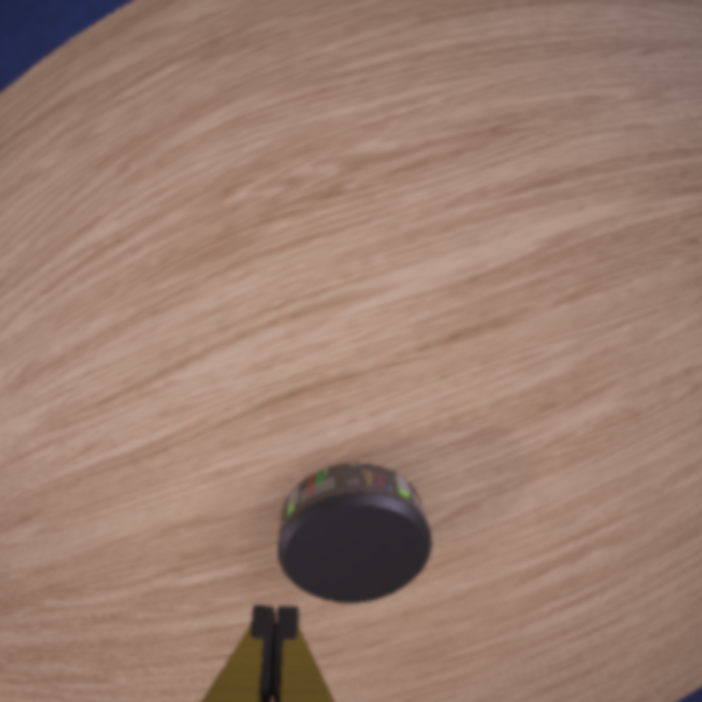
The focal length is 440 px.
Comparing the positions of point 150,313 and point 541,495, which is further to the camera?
point 541,495

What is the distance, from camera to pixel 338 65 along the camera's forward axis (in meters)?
0.17

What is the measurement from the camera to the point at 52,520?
238mm

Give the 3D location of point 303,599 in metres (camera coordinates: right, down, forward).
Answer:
(-0.031, 0.172, 0.272)

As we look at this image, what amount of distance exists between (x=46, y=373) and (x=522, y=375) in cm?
26.1

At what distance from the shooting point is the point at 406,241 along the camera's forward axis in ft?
0.66

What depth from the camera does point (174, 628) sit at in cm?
27.9

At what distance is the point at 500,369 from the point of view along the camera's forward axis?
8.82 inches

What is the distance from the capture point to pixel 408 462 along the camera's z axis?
0.783 feet

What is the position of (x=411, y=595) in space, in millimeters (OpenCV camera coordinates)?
(45, 171, 277)

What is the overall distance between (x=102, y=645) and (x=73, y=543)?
137 mm

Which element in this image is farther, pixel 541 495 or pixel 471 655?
pixel 471 655

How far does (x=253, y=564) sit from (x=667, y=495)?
0.31 m

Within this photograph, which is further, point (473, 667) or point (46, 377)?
point (473, 667)

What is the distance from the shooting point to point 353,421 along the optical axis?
0.747ft

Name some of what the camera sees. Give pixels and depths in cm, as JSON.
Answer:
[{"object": "can", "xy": [353, 533], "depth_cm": 20.9}]

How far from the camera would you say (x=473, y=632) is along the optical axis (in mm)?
301

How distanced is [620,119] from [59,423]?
1.155 feet
